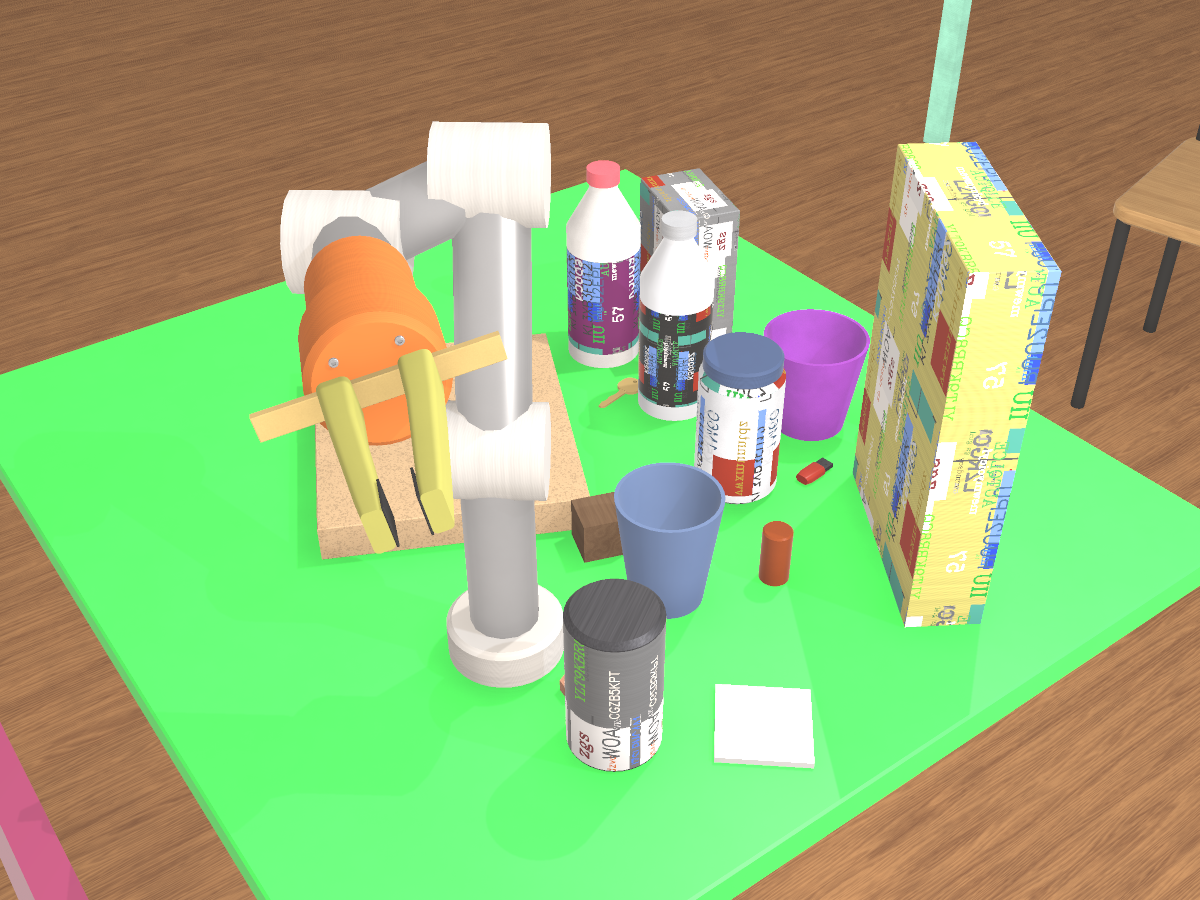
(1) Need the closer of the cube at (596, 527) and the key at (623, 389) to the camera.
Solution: The cube.
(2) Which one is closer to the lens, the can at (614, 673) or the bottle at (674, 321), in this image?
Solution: The can.
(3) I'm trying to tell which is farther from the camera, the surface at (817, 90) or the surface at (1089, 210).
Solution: The surface at (817, 90).
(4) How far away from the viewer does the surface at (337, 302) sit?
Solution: ~68.6 centimetres.
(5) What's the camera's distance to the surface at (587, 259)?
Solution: ~124.1 centimetres.
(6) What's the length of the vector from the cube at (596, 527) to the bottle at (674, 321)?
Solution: ~21.2 centimetres.
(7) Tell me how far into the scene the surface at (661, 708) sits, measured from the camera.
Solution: ~91.2 centimetres.
